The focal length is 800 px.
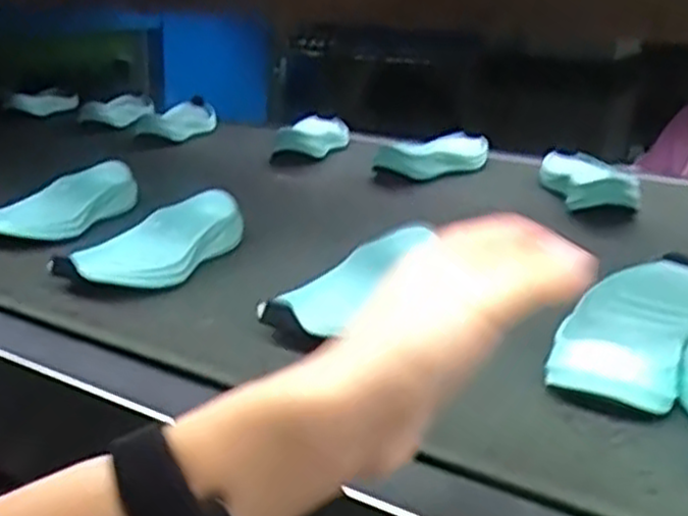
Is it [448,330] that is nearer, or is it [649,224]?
[448,330]

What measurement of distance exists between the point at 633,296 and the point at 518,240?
29.3 cm

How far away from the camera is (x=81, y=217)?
72.5 cm

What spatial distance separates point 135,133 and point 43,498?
86.1 cm

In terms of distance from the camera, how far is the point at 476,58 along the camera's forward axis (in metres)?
2.204

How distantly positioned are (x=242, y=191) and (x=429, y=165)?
0.759 ft

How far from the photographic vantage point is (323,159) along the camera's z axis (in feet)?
3.409

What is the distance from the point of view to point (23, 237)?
2.234 ft

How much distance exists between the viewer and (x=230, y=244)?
69.0 centimetres

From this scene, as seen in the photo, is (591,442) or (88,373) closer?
(591,442)

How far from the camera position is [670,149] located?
1.526m

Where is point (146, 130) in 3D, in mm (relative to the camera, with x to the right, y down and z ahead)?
(-263, -170, 1049)

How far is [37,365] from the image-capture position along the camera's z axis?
1.626ft

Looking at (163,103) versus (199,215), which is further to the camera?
(163,103)

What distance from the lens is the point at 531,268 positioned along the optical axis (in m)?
0.292

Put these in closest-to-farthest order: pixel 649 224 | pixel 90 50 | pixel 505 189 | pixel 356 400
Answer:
pixel 356 400 < pixel 649 224 < pixel 505 189 < pixel 90 50

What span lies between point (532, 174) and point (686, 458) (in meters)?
0.597

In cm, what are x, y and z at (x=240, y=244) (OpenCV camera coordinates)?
(-9.2, -1.2, 70.1)

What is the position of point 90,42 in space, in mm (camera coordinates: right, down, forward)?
(-364, -309, 1127)

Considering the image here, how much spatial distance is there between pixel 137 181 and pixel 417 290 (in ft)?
1.902

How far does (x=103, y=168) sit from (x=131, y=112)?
35.2 centimetres

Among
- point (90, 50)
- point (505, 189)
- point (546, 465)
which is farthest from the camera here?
point (90, 50)

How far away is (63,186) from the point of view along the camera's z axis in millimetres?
742
